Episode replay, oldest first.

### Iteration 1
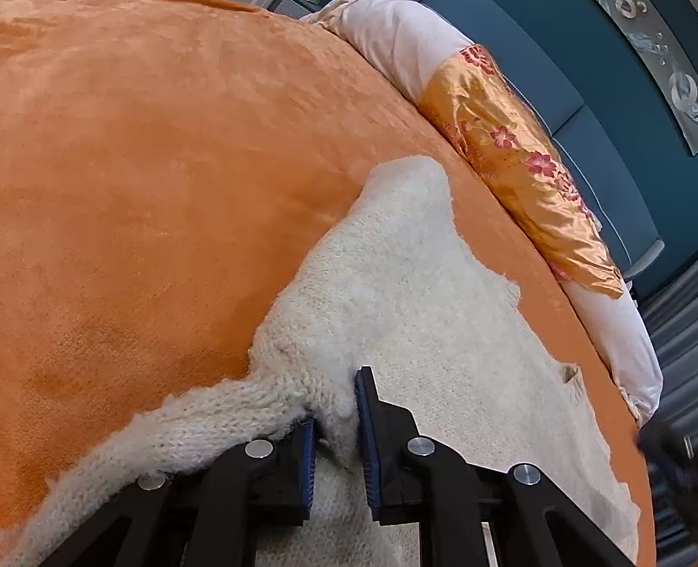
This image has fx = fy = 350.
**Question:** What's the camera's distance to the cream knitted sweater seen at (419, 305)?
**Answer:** 181 mm

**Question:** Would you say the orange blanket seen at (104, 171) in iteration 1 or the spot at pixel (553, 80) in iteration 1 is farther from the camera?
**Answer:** The spot at pixel (553, 80) in iteration 1

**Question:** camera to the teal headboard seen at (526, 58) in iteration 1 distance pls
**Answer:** 1222 mm


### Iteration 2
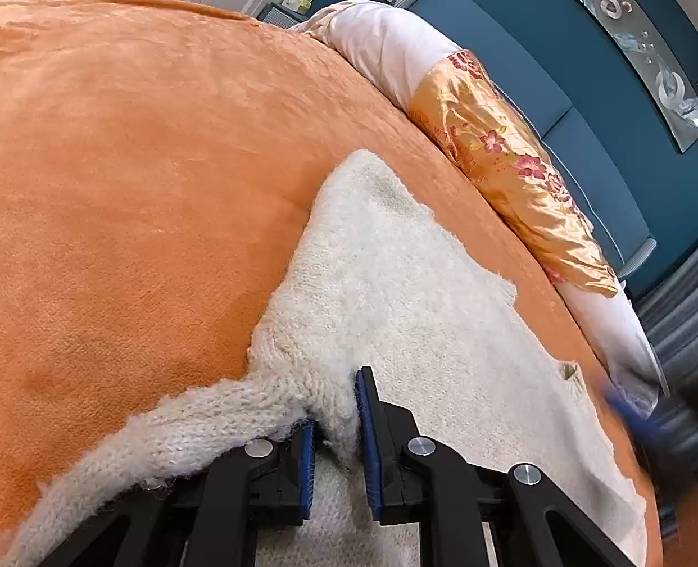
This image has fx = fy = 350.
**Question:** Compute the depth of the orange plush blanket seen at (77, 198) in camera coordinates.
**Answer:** 85 mm

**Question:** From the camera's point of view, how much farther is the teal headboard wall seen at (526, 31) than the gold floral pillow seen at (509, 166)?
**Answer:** 478 mm

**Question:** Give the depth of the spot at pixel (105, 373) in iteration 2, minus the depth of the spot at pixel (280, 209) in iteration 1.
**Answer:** -94 mm


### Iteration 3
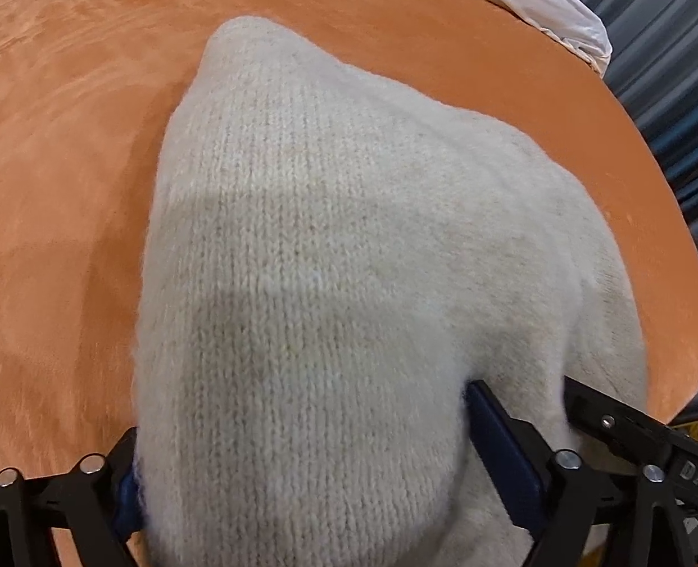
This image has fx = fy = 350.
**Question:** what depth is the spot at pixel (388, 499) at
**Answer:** 74 mm

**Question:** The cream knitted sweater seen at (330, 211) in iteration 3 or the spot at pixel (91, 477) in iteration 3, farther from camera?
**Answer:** The cream knitted sweater seen at (330, 211) in iteration 3

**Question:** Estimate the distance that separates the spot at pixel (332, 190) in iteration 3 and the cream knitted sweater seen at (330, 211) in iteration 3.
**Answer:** 8 mm

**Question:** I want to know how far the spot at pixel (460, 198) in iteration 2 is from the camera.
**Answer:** 518 mm

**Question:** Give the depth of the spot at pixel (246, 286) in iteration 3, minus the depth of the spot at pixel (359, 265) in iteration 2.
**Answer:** -85 mm

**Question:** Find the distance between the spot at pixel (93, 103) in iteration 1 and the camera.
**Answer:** 109 mm

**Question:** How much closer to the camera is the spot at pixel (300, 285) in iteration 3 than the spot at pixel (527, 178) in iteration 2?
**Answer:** 639 mm

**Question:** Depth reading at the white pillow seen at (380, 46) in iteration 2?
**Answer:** 702 mm

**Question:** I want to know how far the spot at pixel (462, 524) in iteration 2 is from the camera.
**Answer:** 52 mm

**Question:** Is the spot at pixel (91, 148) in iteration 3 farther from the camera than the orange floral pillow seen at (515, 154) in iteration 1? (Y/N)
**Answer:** N

